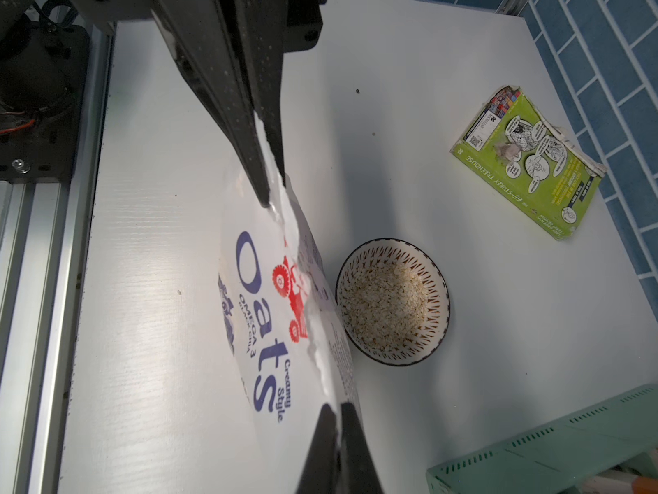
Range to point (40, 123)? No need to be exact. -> Roughly 0.29 m.
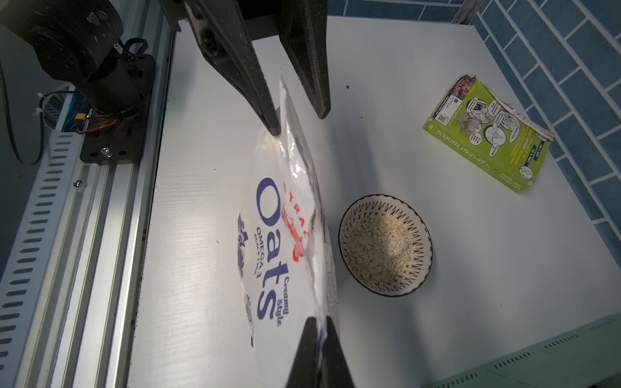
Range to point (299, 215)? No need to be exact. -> Roughly 0.10 m.
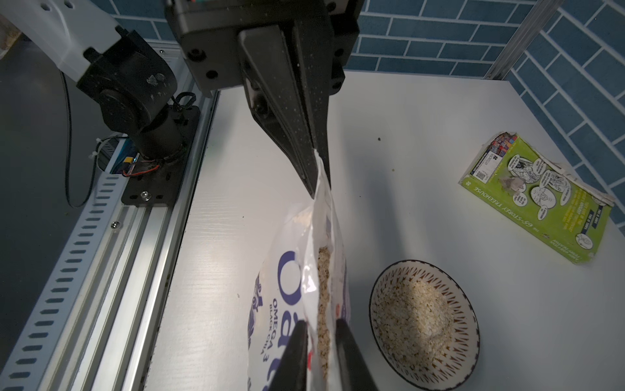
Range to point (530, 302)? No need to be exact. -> Roughly 0.30 m.
